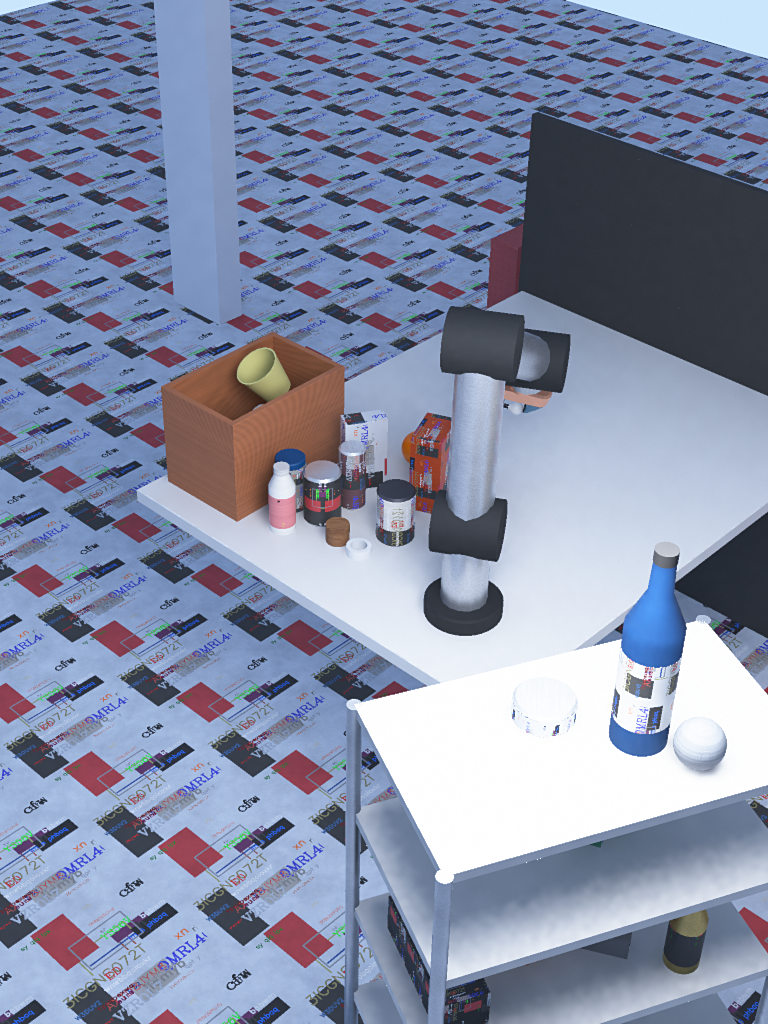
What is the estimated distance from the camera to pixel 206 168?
4.594 meters

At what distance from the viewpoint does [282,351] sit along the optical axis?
3.116 meters

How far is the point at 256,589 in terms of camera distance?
380.1cm

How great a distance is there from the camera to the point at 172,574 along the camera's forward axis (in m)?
3.844

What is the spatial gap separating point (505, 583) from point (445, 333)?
1.924 feet

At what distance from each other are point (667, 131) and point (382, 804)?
4.722 metres

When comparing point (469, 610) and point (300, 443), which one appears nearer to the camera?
point (469, 610)

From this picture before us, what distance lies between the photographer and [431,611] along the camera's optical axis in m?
2.707

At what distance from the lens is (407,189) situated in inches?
226.92

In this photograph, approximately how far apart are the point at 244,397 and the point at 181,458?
0.690ft

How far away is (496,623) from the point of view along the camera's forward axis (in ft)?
8.920

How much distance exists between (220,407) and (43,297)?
2.141 m

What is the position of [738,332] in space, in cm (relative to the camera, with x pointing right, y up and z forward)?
(77.6, 39.3, 336.8)

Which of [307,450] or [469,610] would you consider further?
[307,450]

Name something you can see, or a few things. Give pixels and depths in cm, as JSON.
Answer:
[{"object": "bottle", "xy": [282, 500], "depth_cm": 288.7}]

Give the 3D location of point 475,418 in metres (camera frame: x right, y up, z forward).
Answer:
(0.148, 0.152, 2.495)

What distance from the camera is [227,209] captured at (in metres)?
4.694

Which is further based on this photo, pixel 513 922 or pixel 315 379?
pixel 315 379
